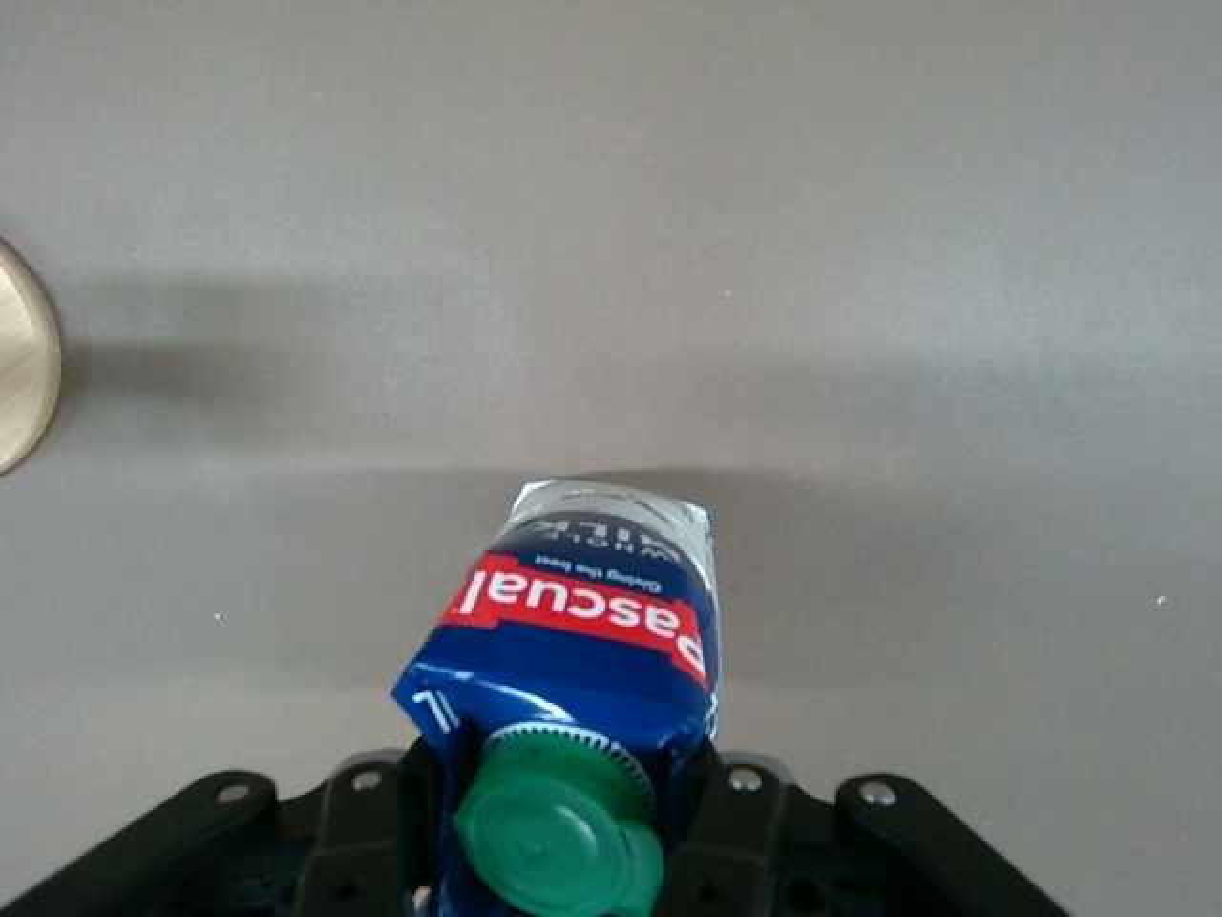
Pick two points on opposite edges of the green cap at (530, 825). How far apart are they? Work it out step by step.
True size: about 3.2 cm
Edges: (455, 825), (648, 825)
Size in pixels = 648 - 455 = 193 px
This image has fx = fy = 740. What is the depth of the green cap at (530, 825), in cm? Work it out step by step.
Depth = focal length * true size / size in pixels = 740 * 3.2 / 193 = 12.3 cm
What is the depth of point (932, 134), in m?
0.317
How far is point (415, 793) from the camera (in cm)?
12.3
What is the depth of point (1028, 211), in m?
0.323
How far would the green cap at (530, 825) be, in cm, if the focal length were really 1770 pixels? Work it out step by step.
Depth = focal length * true size / size in pixels = 1770 * 3.2 / 193 = 29.3 cm
